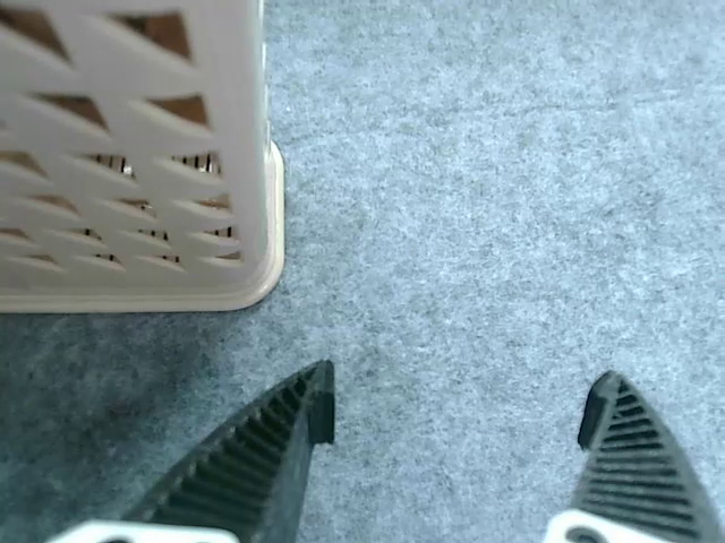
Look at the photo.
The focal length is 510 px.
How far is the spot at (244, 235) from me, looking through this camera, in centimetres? 12.9 cm
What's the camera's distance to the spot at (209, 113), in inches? 3.3 in
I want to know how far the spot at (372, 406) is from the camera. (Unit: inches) 6.4 in
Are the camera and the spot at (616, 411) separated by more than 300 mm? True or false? False
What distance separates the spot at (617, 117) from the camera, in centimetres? 22.8 cm
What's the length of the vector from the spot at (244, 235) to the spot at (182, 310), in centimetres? 4.8 cm
